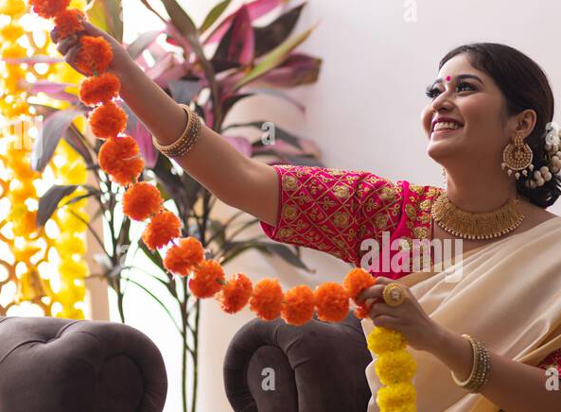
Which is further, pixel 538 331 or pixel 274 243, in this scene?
pixel 274 243

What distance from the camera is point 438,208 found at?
2739 mm

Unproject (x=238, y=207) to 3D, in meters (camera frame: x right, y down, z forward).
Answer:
(-0.09, 0.00, 2.77)

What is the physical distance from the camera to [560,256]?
2.54 meters

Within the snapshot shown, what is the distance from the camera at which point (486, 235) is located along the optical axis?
8.82 feet

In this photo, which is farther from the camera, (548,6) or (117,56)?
(548,6)

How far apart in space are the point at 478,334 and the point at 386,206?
41 centimetres

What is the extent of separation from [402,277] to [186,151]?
1.69 ft

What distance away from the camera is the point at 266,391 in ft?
8.99

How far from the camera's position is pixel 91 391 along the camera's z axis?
2.47m

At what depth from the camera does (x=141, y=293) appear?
16.3ft

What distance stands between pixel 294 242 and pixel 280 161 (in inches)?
59.1

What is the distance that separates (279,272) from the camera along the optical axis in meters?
4.45

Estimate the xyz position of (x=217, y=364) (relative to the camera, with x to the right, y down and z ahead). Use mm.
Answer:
(-230, 574, 4666)

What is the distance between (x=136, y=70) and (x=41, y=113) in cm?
192

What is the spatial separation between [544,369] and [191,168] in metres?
0.83

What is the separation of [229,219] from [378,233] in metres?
1.73

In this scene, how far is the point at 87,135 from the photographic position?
15.0 feet

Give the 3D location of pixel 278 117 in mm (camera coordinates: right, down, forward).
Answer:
(-4, -308, 4544)

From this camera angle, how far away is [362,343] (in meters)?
2.78

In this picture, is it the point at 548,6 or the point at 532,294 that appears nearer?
the point at 532,294
